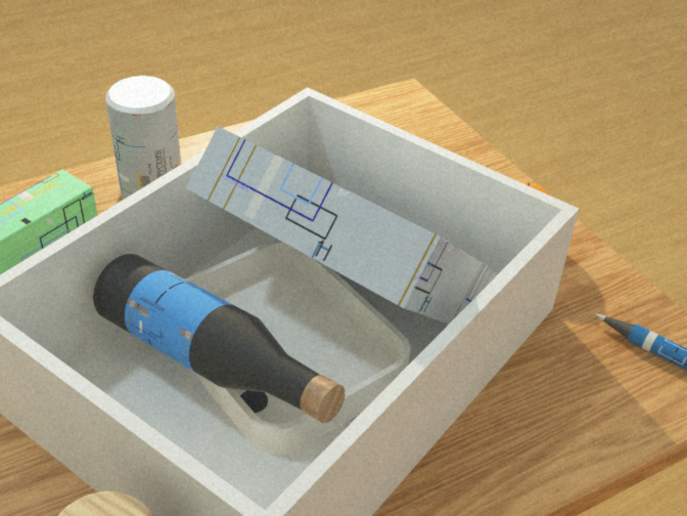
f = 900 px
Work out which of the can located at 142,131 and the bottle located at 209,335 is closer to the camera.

the bottle

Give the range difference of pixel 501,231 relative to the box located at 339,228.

0.134m

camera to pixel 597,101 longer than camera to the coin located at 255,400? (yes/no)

yes

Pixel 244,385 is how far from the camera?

0.670m

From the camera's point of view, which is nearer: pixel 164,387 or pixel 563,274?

pixel 164,387

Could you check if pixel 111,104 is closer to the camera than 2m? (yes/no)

yes

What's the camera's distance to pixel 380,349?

0.794m

